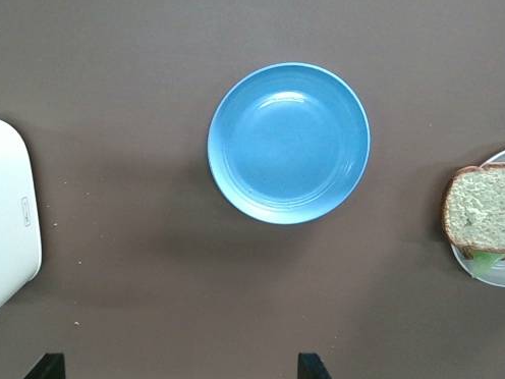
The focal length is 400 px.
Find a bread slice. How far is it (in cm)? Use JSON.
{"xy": [486, 203], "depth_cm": 47.8}
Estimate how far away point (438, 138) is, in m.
0.502
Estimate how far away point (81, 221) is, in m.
0.547
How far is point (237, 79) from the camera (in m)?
0.487
